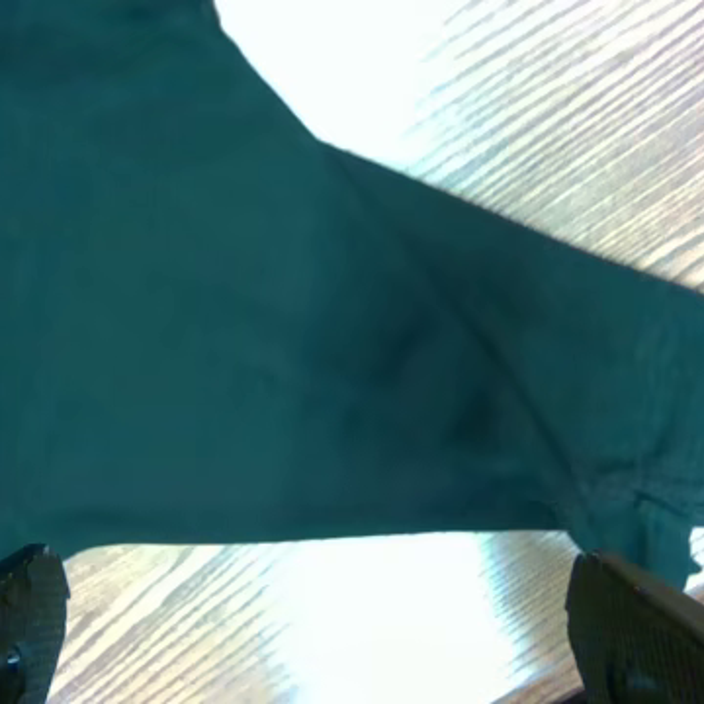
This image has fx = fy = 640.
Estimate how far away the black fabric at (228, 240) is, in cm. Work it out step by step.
True size ≈ 27.4 cm
Endpoints: (228, 40), (228, 540)
Apparent size = 540 − 40 = 500 px
Depth = focal length × true size ÷ apparent size = 640 × 27.4 ÷ 500 = 35.1 cm
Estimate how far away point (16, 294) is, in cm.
34.9
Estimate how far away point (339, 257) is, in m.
0.338
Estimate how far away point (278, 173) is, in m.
0.332
